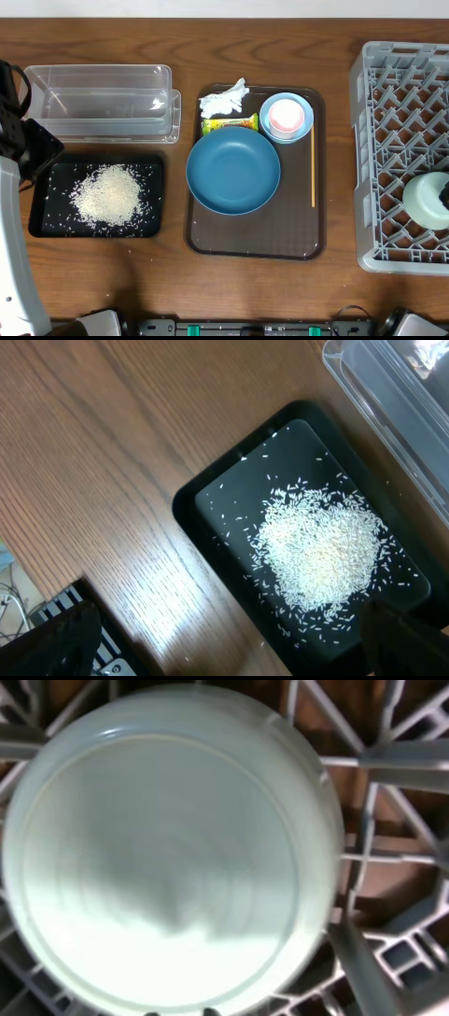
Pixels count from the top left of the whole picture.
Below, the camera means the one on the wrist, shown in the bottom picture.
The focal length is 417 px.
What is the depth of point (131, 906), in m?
0.117
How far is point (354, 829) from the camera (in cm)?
18.4
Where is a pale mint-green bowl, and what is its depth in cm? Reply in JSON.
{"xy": [169, 858], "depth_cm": 11.2}
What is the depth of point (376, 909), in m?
0.195
